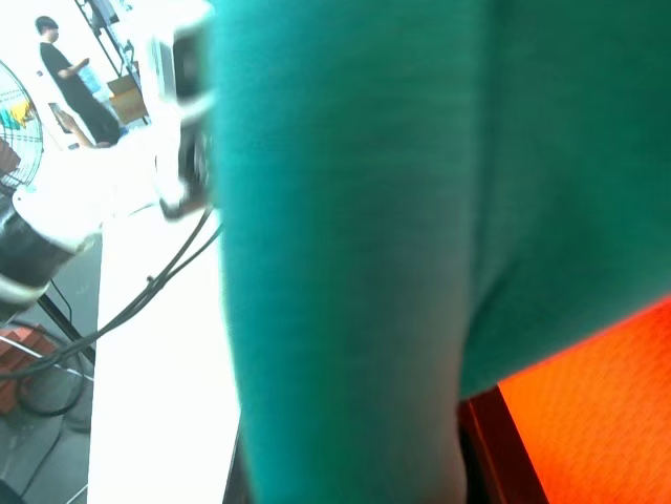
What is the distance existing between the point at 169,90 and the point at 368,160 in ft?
0.697

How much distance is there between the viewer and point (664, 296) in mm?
64

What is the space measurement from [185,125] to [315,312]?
0.721ft

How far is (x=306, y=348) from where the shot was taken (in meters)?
0.053

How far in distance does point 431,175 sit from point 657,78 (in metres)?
0.035

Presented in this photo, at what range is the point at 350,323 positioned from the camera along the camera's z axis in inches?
2.03

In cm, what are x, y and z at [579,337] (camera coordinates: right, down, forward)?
(4.0, 1.4, 6.5)

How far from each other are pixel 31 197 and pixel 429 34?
12.71 inches

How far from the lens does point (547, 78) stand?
0.057 metres

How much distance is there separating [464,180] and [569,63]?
0.075 ft

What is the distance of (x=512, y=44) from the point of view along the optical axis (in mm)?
55

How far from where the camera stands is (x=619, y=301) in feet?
0.206

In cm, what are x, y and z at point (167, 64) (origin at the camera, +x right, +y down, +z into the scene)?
(-8.7, -10.0, 21.9)

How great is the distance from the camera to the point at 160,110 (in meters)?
0.240

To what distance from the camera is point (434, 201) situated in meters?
0.053

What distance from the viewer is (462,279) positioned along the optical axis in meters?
0.057

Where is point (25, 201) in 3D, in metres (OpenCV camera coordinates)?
(-0.211, -0.035, 0.284)
